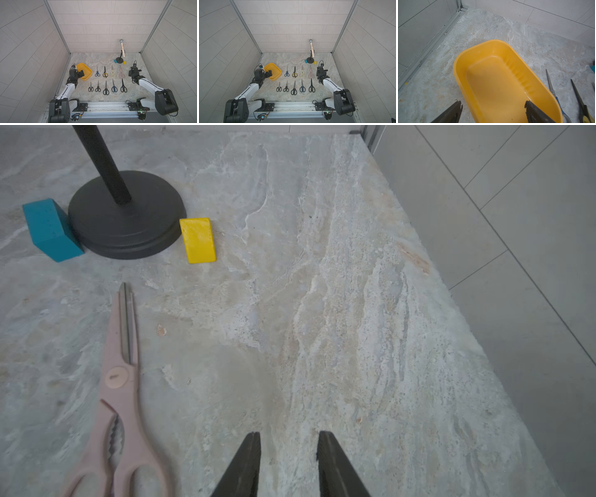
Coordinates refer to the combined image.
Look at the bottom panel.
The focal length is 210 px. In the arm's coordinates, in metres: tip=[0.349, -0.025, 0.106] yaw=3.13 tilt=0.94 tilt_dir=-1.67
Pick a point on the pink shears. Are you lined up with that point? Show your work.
Pink shears: pixel (119, 382)
Spot straight below the gripper: (279, 434)
Gap right in the picture ≈ -0.134 m
Gap up in the picture ≈ 0.035 m
Picture right, in the arm's axes = (cos(yaw), sin(yaw)) = (cos(3.13), sin(3.13)) = (-1.000, 0.012)
Picture up, in the arm's axes = (-sin(yaw), cos(yaw)) = (-0.012, -1.000)
Move = gap right · picture right + gap up · picture up = -0.134 · (-1.000, 0.012) + 0.035 · (-0.012, -1.000) = (0.134, -0.037) m
New position = tip + move = (0.349, -0.025) + (0.134, -0.037) = (0.483, -0.062) m
Distance to move = √(0.134² + (-0.037)²) = 0.139 m
Lined up (within 0.02 m)? 0.139 ≥ 0.02, so no
